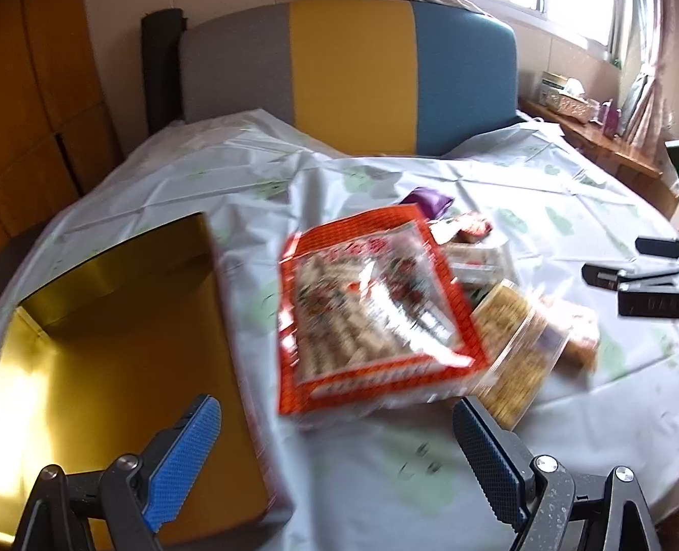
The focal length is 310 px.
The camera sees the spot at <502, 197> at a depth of 40.2 centimetres.
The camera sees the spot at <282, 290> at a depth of 27.2 centimetres.
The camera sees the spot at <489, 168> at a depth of 47.0 centimetres.
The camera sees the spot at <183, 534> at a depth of 12.7 centimetres.
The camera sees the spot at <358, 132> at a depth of 91.1 centimetres.
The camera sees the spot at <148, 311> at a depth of 26.0 centimetres.
